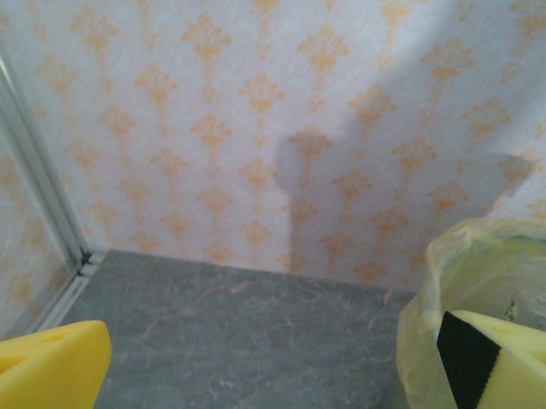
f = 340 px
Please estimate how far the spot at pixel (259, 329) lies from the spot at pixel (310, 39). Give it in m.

0.44 meters.

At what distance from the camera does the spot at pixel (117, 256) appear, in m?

0.66 meters.

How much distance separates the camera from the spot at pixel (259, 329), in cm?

55 centimeters.

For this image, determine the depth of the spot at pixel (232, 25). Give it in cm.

39 centimeters.

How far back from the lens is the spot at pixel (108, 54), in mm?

432 millimeters.

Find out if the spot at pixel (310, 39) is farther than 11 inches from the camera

Yes.

